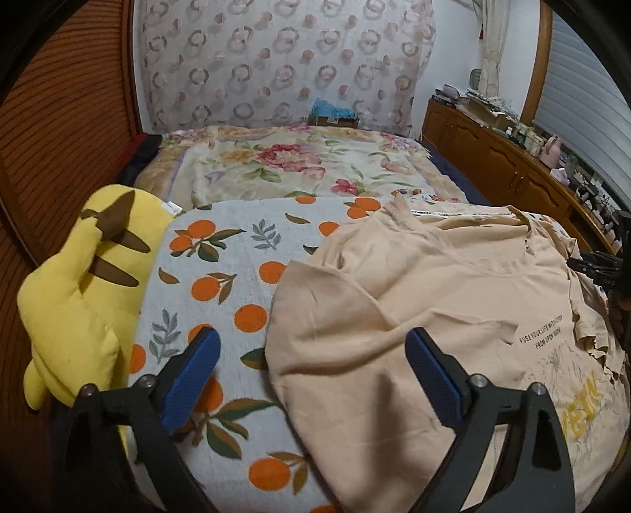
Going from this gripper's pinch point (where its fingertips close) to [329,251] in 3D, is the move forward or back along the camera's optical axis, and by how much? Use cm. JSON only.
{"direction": "forward", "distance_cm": 5.6}

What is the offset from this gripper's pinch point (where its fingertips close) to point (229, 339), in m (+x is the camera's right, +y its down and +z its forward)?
(-0.051, 0.013, 0.006)

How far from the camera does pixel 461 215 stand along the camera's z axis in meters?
0.231

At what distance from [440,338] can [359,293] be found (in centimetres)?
6.9

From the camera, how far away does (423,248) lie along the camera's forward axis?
0.193m

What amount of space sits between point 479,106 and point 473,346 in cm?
190.2

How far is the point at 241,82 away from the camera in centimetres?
136.9

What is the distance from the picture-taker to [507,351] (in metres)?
0.137

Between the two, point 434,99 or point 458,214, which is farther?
point 434,99

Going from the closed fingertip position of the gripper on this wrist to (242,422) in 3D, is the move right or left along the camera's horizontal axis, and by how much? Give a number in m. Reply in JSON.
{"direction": "left", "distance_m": 0.038}

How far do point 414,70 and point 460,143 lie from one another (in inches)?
28.65

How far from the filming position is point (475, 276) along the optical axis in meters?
0.183

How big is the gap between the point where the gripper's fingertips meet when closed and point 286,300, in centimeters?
2.5

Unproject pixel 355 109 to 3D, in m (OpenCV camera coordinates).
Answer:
(0.336, -1.234, 1.676)

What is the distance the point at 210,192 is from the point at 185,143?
16.00 inches

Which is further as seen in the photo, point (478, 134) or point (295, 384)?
point (478, 134)

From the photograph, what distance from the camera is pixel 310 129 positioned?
1109mm

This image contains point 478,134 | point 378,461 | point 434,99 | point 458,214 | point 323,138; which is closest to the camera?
point 378,461

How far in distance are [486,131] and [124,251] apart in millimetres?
1934

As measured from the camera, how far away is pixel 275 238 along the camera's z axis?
19.6cm

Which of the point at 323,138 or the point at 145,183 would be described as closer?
the point at 145,183

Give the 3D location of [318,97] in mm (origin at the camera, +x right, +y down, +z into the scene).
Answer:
(33, -1271, 1572)

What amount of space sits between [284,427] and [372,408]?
0.162 feet

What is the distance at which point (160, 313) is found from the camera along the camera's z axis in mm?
140

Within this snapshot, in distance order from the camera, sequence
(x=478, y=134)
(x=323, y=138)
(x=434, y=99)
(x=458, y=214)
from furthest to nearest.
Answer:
1. (x=434, y=99)
2. (x=478, y=134)
3. (x=323, y=138)
4. (x=458, y=214)

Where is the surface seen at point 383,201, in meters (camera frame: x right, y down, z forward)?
(0.075, -0.064, 0.247)

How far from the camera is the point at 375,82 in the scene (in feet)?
4.917
